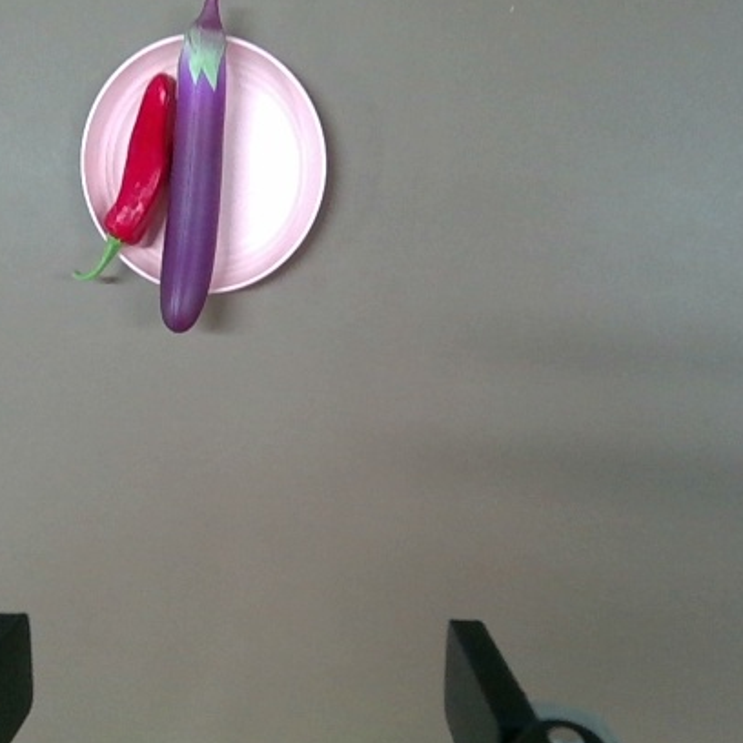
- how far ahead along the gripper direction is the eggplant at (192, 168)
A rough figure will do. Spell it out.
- thirty-eight centimetres
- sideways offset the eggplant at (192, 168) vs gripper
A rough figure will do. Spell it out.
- left six centimetres
